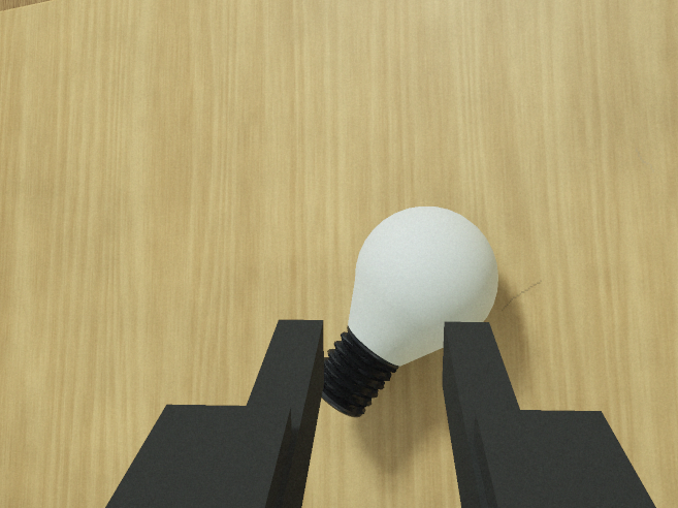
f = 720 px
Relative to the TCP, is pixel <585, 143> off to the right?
yes

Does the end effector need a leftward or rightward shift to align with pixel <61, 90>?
left

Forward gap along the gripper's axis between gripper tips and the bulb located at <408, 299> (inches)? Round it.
3

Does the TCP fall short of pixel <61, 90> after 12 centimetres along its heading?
yes

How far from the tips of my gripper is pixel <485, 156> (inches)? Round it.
6

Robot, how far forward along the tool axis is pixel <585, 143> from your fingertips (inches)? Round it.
5

